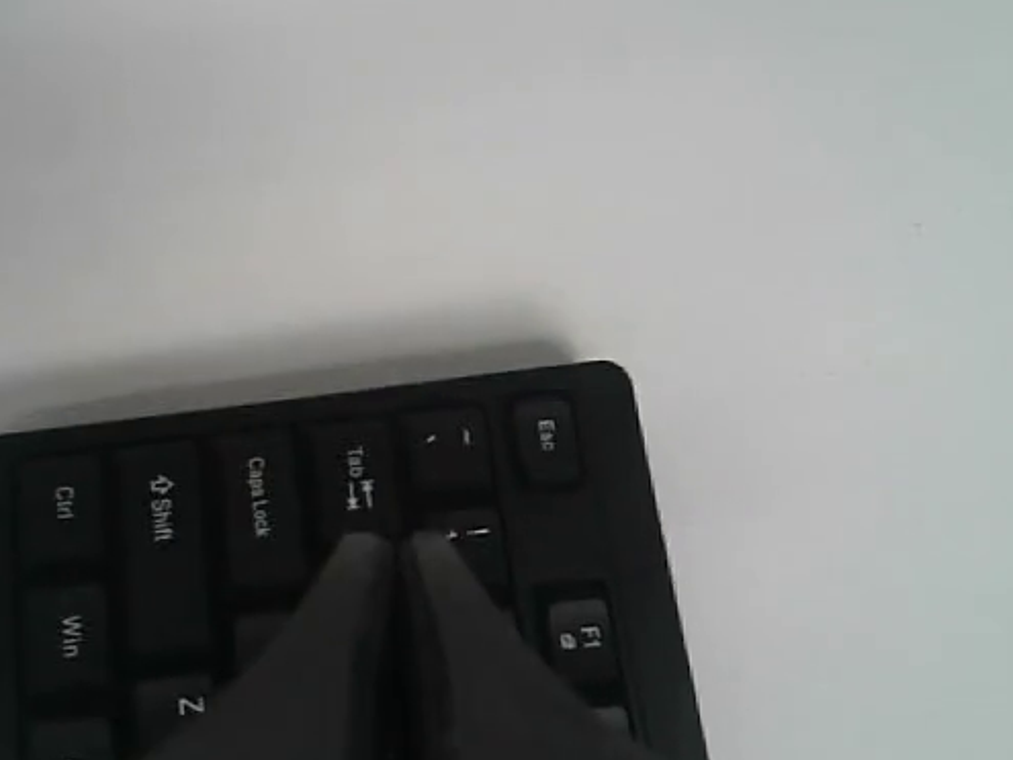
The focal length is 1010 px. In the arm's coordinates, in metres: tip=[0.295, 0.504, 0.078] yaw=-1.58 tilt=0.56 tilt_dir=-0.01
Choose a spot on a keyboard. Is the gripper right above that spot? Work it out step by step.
Keyboard: pixel (127, 562)
Where the gripper would land: (379, 629)
Gap right in the picture ≈ -0.048 m
Gap up in the picture ≈ 0.013 m
Picture right, in the arm's axes = (cos(yaw), sin(yaw)) = (cos(-1.58), sin(-1.58)) = (-0.009, -1.000)
Picture up, in the arm's axes = (-sin(yaw), cos(yaw)) = (1.000, -0.009)
Move = gap right * picture right + gap up * picture up = -0.048 * (-0.009, -1.000) + 0.013 * (1.000, -0.009) = (0.013, 0.048) m
Goal = tip + move = (0.295, 0.504) + (0.013, 0.048) = (0.308, 0.552) m
Distance to move = sqrt(0.013^2 + 0.048^2) = 0.050 m
Lined up (within 0.02 m)? 0.050 >= 0.02, so no
